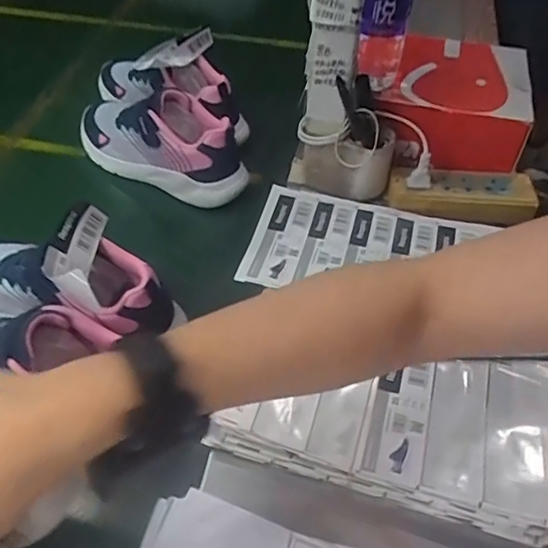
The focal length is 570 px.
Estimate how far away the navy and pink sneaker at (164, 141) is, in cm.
68.9
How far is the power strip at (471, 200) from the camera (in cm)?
62.3
